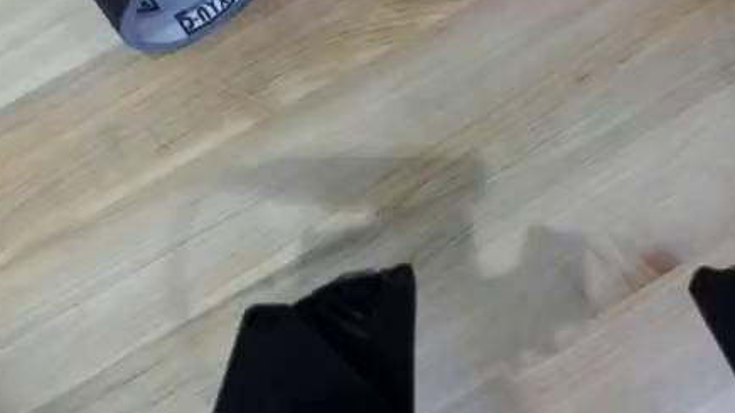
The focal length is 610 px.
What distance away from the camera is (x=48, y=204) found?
42.2cm

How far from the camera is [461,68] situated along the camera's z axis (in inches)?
16.49

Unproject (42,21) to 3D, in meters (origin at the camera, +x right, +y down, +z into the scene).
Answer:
(-0.213, -0.121, 0.429)

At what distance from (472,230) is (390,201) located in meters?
0.059

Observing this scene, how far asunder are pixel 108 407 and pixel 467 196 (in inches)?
10.86

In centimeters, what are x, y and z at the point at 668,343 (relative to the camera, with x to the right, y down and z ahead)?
(20.7, 9.4, 40.5)

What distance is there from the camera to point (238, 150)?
420 mm

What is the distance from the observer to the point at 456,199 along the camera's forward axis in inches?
16.31

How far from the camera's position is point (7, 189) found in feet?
1.387

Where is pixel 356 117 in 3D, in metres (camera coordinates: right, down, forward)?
(-0.007, -0.060, 0.419)

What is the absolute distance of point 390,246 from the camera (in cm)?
41.4

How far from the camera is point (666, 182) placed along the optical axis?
16.16 inches

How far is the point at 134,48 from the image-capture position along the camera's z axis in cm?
38.7

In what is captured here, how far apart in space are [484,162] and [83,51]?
27.6 centimetres

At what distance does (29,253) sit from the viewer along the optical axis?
0.420 meters

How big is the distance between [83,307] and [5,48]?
17.8 cm

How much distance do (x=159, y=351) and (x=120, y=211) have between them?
0.315ft

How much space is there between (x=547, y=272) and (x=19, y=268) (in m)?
0.350
